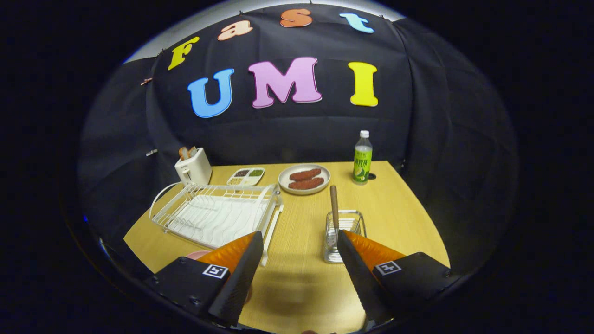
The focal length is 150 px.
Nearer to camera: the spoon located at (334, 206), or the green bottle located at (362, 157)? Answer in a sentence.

Of the spoon located at (334, 206) and the green bottle located at (362, 157), nearest the camera position is the spoon.

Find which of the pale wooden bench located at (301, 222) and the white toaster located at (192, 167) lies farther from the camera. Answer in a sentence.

Given the pale wooden bench located at (301, 222) and the white toaster located at (192, 167), the farther one from the lens is the white toaster.

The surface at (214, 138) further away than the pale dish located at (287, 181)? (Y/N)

Y.

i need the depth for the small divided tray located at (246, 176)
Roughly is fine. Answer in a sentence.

The image puts the small divided tray located at (246, 176) at a depth of 62 centimetres.

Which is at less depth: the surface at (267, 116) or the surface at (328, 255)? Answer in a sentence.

In this photo, of the surface at (267, 116) and the surface at (328, 255), the one closer to the camera is the surface at (328, 255).

